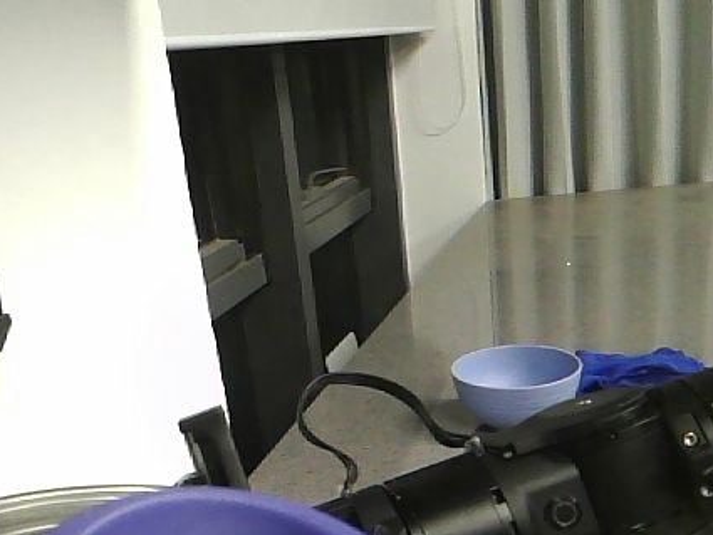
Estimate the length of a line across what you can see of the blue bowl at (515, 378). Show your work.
Real size ≈ 13.9 cm
Edge pixels: (459, 395), (580, 371)
Size in pixels = √((580 - 459)² + (395 - 371)²) = 123 px
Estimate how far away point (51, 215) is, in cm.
65.1
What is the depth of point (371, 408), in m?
1.14
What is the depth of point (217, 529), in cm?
12.4
